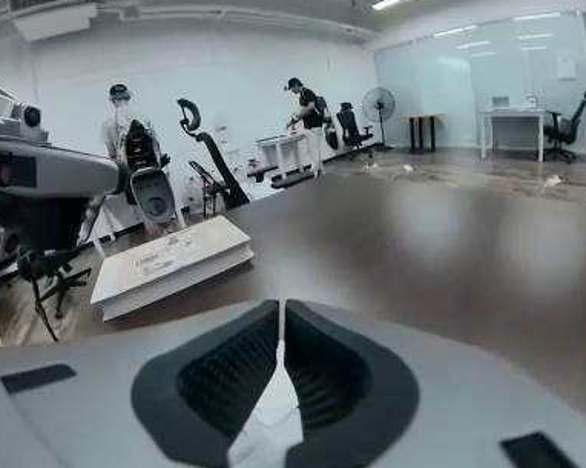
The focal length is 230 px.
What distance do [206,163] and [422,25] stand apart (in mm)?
4978

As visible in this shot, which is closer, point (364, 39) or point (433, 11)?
point (433, 11)

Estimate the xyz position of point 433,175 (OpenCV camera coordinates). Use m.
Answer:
(1.895, -0.720, 2.793)

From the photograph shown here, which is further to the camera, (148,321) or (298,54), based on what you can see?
(298,54)

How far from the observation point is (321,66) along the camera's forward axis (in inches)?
150.48

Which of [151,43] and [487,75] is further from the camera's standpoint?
[487,75]

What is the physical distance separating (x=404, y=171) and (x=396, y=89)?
2548 millimetres

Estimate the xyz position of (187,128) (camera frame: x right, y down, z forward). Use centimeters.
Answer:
(-56.3, -54.8, 107.4)

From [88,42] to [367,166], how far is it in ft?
15.328

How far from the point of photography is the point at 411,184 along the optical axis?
0.580m

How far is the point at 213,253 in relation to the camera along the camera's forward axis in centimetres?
37.1

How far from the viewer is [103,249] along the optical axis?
245.7cm

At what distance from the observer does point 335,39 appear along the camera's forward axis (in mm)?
3801

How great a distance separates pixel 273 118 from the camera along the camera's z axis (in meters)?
3.587

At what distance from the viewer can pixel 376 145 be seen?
508.6 cm

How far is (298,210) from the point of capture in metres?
0.579

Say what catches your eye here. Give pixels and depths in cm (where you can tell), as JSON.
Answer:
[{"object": "pack", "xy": [258, 447]}, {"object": "book", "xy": [169, 253], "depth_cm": 39.2}]

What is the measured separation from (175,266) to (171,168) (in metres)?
3.115
